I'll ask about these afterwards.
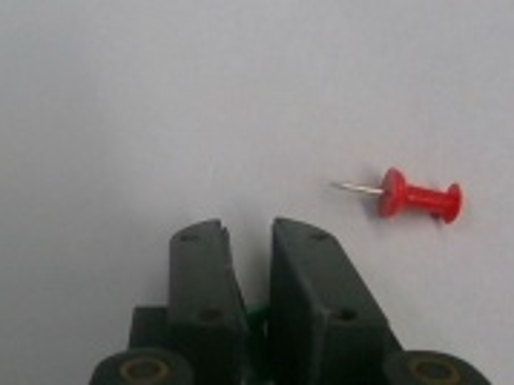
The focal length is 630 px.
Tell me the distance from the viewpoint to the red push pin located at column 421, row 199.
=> approximately 11.5 cm
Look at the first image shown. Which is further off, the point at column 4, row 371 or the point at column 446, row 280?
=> the point at column 446, row 280
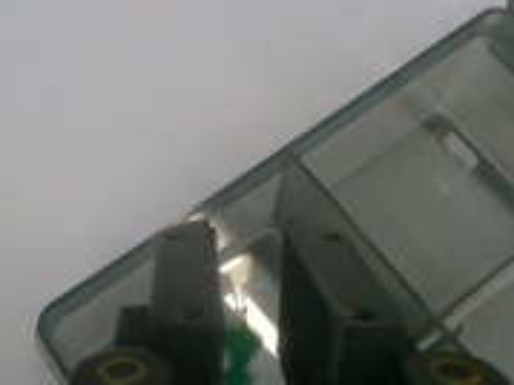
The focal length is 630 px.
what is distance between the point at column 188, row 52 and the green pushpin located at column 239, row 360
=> approximately 9.7 cm
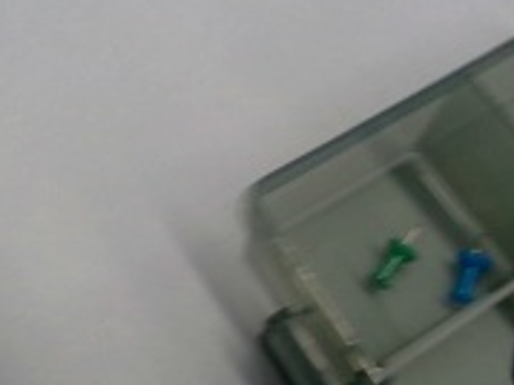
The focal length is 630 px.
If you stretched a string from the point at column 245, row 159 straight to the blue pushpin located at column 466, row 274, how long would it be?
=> approximately 7.1 cm
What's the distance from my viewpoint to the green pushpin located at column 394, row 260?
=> approximately 17.9 cm
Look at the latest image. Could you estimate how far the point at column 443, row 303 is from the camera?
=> approximately 17.8 cm
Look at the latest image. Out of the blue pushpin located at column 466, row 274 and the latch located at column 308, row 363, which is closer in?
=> the latch
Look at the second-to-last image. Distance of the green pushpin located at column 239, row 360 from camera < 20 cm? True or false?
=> true
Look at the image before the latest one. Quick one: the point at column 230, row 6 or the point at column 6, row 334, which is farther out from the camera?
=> the point at column 230, row 6
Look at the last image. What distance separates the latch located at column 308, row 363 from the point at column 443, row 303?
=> approximately 5.6 cm
